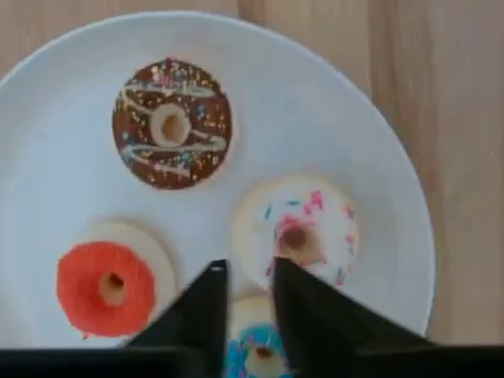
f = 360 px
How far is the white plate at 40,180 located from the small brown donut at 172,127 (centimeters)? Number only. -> 6.3
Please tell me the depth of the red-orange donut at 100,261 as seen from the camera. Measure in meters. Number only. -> 0.147
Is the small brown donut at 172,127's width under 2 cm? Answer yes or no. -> no
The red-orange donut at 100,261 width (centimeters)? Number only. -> 4.0
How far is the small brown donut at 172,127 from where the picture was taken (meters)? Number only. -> 0.137
